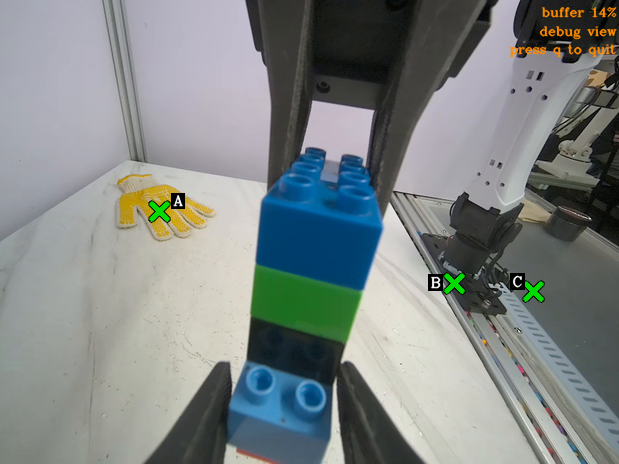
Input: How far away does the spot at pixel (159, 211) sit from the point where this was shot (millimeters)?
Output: Roughly 487 mm from the viewpoint.
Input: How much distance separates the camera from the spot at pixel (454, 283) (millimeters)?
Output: It's roughly 490 mm from the lens.
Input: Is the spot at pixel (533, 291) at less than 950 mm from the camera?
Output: yes
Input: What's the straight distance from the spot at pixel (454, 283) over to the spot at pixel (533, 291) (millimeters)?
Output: It comes to 180 mm.
